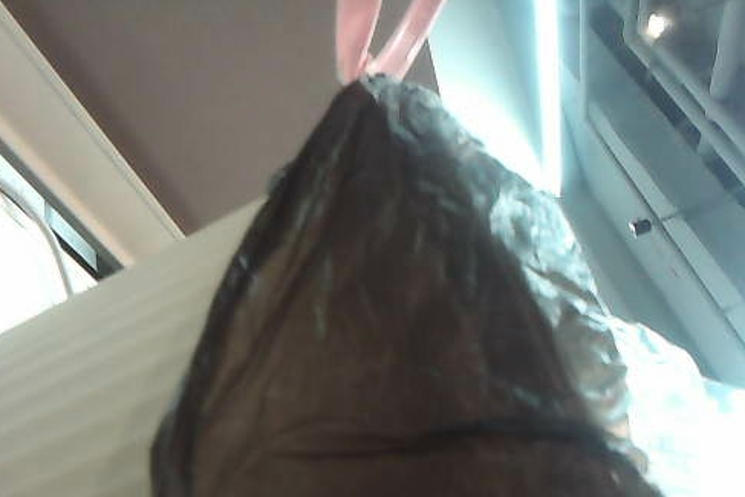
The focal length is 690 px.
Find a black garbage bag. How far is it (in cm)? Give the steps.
Location: (395, 458)
Endpoints: (153, 491), (623, 377)
Size in the image = √((623 − 153)² + (491 − 377)²) = 484 px
Physical size ≈ 9.1 cm
Distance = focal length × physical size ÷ size in the image = 690 × 9.1 ÷ 484 = 13.0 cm
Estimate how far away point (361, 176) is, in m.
0.16
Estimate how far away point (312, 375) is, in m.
0.13
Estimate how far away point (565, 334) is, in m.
0.13
